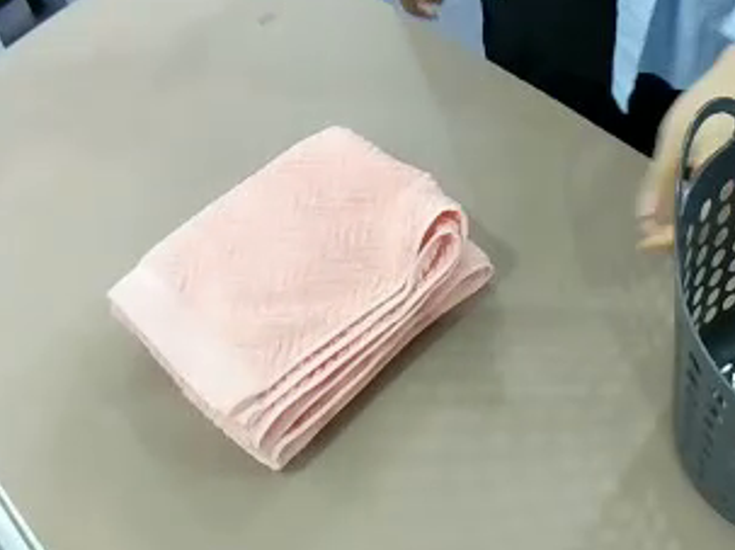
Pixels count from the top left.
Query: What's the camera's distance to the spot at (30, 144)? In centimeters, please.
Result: 90.3 cm.
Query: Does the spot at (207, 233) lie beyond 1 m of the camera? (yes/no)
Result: No.
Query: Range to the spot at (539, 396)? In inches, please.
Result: 25.0 in.
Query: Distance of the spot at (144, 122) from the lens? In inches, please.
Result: 34.8 in.
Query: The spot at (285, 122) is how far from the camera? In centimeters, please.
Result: 85.0 cm.
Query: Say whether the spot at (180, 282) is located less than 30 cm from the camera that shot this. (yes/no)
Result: No.
